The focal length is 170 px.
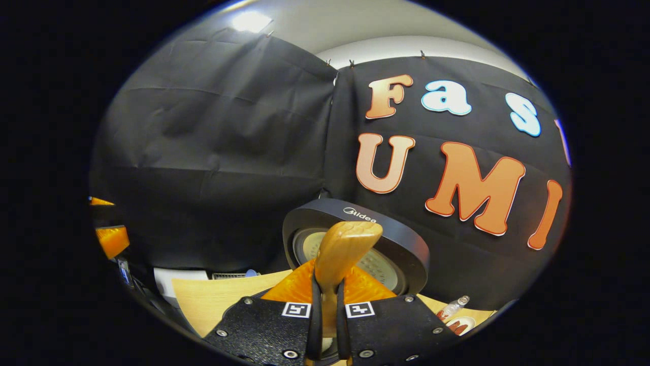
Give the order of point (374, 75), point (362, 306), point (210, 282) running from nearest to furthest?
1. point (362, 306)
2. point (210, 282)
3. point (374, 75)

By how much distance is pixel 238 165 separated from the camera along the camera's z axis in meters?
0.69

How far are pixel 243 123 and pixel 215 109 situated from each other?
18.5 centimetres

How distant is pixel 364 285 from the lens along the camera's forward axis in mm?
91

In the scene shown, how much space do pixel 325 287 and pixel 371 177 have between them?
69.0 centimetres

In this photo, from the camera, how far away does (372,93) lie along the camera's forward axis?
725 millimetres

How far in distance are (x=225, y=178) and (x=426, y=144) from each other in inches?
34.96

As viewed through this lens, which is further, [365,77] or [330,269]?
[365,77]

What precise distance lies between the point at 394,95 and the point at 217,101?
0.87 meters

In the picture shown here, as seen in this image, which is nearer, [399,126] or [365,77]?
[399,126]

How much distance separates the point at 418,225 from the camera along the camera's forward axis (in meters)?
0.55

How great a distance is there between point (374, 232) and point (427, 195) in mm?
579

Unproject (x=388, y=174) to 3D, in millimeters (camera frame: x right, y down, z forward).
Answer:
(268, -56, 674)

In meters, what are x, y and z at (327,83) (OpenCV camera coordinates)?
(0.003, -0.763, 0.881)

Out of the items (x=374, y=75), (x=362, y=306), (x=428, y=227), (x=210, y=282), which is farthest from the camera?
(x=374, y=75)

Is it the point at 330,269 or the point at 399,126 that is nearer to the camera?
the point at 330,269

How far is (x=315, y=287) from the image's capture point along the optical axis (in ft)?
0.29

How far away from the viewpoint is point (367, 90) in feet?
2.48

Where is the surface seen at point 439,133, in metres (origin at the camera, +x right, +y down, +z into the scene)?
(0.446, -0.233, 0.500)

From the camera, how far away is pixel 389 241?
0.397 feet

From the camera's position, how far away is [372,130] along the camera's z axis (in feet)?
2.42

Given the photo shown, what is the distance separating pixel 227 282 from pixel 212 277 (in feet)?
2.87

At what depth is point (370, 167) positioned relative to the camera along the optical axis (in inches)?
29.22
